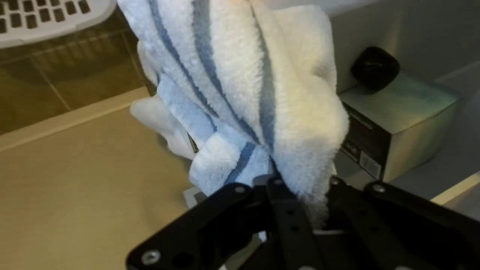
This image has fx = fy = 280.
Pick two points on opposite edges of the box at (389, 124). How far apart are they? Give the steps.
Actual size ≈ 15.8 cm
Edge pixels: (371, 174), (407, 75)
Size in pixels = √((407 − 371)² + (174 − 75)²) = 105 px
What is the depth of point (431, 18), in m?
0.404
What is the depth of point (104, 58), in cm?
98.2
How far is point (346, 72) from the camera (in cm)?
39.3
